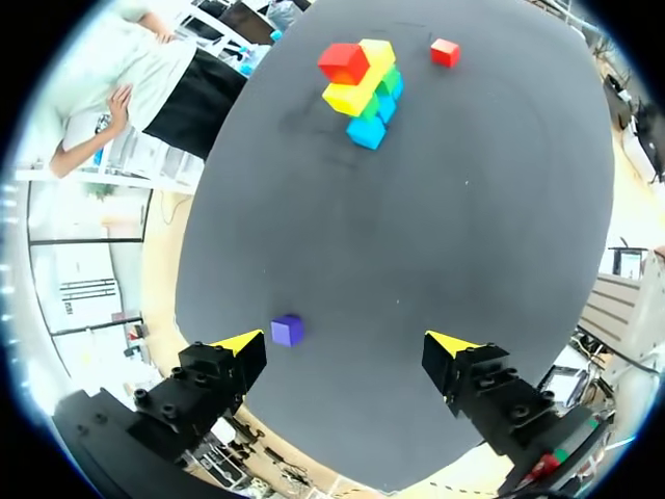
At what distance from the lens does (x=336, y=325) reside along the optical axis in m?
0.261

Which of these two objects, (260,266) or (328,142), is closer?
(328,142)

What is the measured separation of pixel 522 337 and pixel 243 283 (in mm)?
394

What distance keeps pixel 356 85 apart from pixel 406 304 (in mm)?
224

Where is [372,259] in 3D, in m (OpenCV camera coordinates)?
(0.033, 0.006, 0.242)

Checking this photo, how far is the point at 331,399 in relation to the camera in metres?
0.268

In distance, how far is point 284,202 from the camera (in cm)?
28.6

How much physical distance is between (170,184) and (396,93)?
60.53 inches

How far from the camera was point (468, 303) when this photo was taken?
20.2 centimetres

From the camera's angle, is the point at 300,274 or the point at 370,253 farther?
the point at 300,274

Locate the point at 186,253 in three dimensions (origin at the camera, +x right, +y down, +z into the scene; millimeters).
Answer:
(-348, -2, 397)

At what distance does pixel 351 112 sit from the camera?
17.5cm

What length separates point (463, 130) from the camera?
19.4cm

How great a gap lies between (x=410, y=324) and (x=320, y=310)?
112mm

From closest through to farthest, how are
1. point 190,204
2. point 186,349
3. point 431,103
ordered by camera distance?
point 186,349 → point 431,103 → point 190,204

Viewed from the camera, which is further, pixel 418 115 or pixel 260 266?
pixel 260 266

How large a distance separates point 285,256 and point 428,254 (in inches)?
7.13

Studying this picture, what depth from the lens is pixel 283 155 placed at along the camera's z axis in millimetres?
287

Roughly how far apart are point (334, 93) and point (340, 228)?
0.150 m

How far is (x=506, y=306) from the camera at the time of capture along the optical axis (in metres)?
0.184

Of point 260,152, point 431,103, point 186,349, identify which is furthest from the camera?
point 260,152

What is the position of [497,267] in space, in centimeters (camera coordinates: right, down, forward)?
(16.2, 1.4, 18.9)

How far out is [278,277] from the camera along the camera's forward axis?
0.292 m
